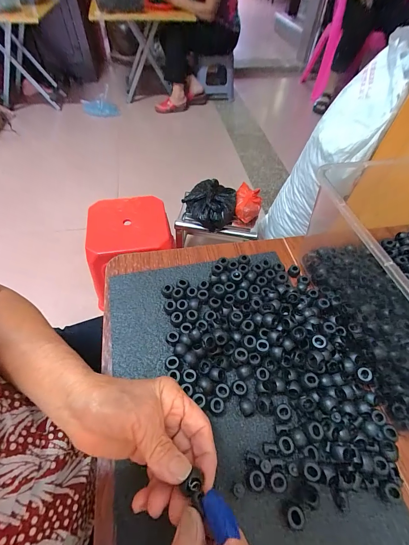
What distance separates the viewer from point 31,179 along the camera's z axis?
147.0cm

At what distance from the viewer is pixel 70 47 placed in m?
1.959

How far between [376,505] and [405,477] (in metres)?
0.048

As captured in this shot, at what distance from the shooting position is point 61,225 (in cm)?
136.1

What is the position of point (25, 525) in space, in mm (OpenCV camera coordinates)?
(-156, 221, 226)

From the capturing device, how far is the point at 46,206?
142.0 cm

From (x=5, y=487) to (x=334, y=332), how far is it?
0.348 metres

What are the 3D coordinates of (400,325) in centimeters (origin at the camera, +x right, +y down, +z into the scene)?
(23.7, 6.4, 31.4)

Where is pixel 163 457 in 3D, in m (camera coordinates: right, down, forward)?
(-0.031, 0.137, 0.192)

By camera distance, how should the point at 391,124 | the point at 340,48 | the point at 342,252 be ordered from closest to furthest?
the point at 342,252 < the point at 391,124 < the point at 340,48

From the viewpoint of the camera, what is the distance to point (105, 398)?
0.202 meters

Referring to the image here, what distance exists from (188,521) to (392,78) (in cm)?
92.6

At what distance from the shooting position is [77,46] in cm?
199.9

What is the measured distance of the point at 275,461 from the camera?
0.239 m

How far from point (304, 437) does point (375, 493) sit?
0.244ft

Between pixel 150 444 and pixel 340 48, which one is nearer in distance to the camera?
pixel 150 444

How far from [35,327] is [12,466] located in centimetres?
12.2

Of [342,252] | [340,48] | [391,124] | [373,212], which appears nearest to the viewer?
[342,252]

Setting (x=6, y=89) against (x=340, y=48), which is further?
(x=340, y=48)

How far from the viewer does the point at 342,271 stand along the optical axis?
14.70 inches

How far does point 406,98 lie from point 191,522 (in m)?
0.734

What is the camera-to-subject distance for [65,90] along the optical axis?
199.2 cm

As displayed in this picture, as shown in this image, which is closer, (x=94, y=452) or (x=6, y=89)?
(x=94, y=452)
